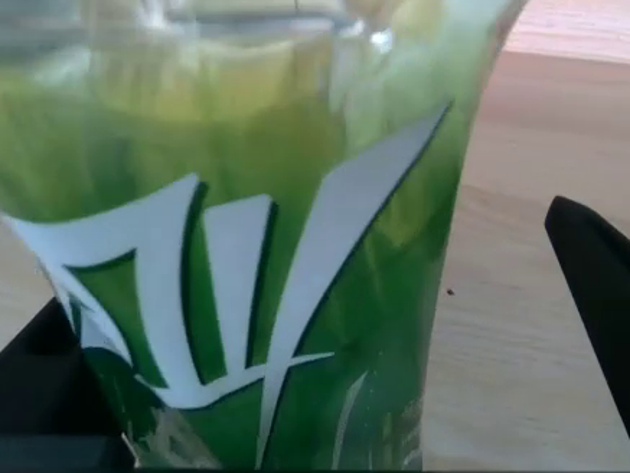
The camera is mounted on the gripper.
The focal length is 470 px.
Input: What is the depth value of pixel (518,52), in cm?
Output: about 38.7 centimetres
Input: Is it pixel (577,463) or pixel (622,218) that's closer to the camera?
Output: pixel (577,463)
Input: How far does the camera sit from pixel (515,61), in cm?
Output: about 37.6 centimetres
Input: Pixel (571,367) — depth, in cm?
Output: about 17.7 centimetres
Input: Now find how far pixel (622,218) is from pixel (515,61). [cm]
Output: about 19.3 centimetres
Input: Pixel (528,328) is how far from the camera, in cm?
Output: about 19.1 centimetres
